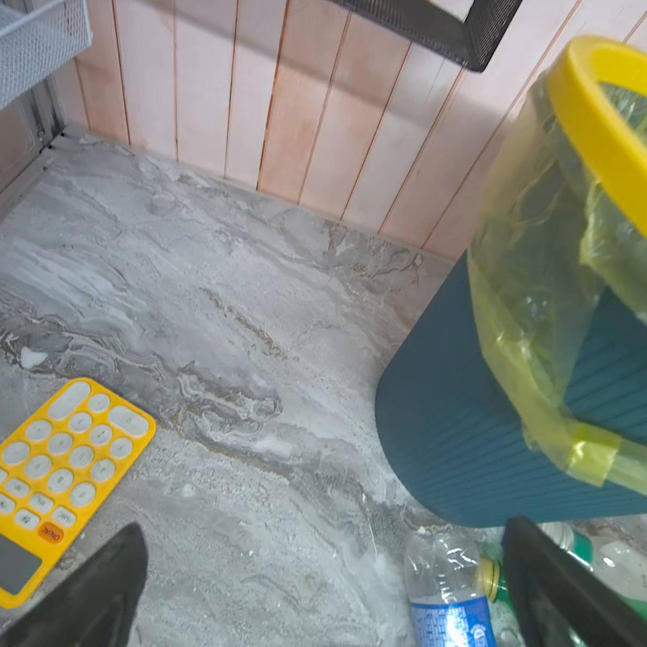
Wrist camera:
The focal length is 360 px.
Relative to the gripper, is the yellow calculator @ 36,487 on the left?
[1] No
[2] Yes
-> [2] Yes
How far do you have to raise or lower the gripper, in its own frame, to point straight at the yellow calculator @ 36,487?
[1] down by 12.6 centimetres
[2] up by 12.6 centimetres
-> [1] down by 12.6 centimetres
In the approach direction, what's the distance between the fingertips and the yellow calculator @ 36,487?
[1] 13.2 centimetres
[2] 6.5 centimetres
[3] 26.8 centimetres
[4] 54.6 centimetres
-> [1] 13.2 centimetres
